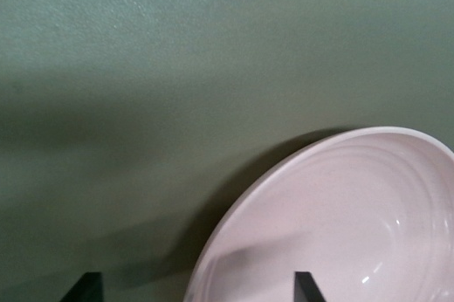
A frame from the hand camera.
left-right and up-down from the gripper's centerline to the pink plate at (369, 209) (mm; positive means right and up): [+99, +25]
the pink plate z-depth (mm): 199
